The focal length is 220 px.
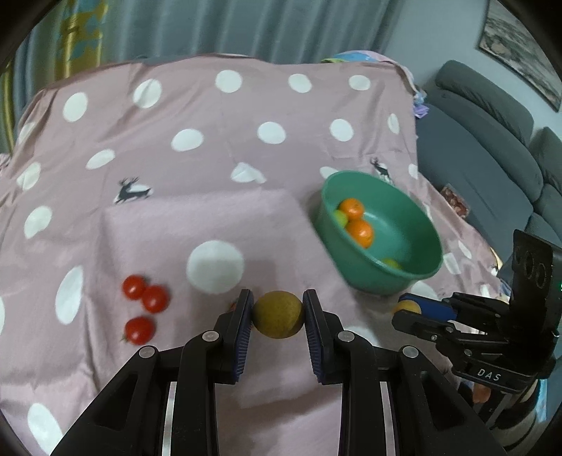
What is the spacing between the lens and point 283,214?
0.967 feet

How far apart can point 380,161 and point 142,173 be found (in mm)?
590

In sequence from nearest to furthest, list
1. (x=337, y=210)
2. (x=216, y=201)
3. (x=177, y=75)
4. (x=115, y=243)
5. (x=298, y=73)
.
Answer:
(x=115, y=243) → (x=216, y=201) → (x=337, y=210) → (x=177, y=75) → (x=298, y=73)

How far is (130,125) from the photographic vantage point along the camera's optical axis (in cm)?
34.7

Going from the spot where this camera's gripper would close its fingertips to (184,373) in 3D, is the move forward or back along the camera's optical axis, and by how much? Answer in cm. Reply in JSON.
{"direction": "back", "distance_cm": 7.5}

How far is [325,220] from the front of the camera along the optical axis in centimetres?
26.0

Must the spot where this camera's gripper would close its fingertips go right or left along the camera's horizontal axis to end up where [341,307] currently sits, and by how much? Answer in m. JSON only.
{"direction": "right", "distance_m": 0.067}

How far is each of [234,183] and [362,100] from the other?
1.594ft

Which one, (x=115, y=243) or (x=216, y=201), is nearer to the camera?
(x=115, y=243)

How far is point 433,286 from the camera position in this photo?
305 mm

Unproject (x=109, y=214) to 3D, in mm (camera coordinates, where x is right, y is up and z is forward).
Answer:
(-219, 33, 215)

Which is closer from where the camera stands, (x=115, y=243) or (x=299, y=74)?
(x=115, y=243)

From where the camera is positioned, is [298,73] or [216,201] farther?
[298,73]

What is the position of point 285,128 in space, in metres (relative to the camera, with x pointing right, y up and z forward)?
(0.016, 0.278, 0.489)

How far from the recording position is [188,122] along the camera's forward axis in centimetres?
40.2

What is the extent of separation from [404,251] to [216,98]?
0.517m

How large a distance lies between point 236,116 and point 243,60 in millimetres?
182

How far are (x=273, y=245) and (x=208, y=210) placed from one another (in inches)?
3.84

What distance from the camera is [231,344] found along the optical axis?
75mm

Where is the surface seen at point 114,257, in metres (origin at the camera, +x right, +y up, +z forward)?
(-0.193, -0.021, 0.200)

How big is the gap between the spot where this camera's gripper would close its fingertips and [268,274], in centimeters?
11.7

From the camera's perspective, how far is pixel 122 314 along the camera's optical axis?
17.1 cm

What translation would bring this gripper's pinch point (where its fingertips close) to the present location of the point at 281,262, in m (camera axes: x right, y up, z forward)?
(0.003, 0.008, 0.125)

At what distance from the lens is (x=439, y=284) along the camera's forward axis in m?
0.316

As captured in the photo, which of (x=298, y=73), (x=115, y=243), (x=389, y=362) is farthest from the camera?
(x=298, y=73)

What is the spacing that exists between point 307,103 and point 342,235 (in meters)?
0.457

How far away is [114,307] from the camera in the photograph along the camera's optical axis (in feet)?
0.558
